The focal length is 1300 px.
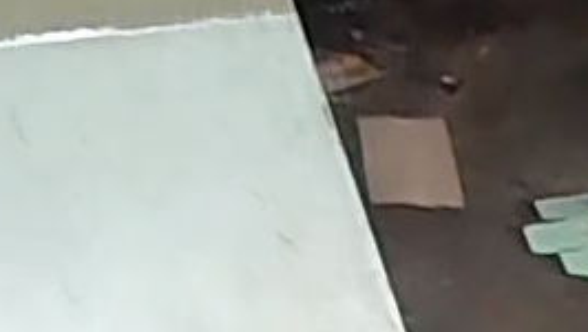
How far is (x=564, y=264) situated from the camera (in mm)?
1643

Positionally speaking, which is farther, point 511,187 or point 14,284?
point 511,187

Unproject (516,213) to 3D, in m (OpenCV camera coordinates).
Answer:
(0.282, 0.061, 1.692)

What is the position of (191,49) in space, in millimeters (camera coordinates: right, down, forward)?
(-66, -75, 839)

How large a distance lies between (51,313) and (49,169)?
110mm

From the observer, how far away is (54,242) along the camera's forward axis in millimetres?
702

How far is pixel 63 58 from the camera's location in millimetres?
811

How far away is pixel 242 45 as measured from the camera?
2.775 ft

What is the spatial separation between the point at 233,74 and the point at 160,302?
20.6cm

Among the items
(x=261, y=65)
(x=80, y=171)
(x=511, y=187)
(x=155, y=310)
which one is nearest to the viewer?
(x=155, y=310)

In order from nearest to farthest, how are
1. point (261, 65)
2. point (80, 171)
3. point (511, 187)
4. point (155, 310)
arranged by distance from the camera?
point (155, 310), point (80, 171), point (261, 65), point (511, 187)

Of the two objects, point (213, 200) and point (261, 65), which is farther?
point (261, 65)

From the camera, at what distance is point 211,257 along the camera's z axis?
0.70 metres

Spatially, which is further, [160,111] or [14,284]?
[160,111]

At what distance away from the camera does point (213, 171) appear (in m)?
0.75

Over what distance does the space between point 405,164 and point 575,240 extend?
0.25 metres

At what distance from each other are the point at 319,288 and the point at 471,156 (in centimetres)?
123.7

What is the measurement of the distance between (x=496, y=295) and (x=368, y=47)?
1.618 ft

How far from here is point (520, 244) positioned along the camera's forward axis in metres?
1.67

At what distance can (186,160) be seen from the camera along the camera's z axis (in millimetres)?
756

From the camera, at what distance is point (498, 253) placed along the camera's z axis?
165.4 centimetres

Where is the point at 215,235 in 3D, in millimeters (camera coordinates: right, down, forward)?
(-43, 38, 708)

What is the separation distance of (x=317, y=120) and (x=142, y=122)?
10.6 cm
